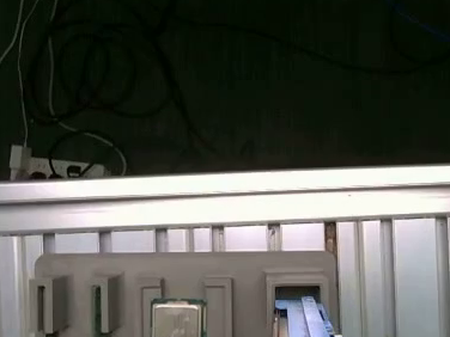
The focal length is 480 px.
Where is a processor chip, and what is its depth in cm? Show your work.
Pixel: (177, 318)
Edges: (152, 327), (204, 327)
Size in pixels = 204 − 152 = 52 px
Real size ≈ 3.4 cm
Depth = focal length × real size / size in pixels = 480 × 3.4 / 52 = 31.4 cm
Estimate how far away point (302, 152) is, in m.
1.168
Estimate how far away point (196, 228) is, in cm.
33.5
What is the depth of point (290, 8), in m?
1.167
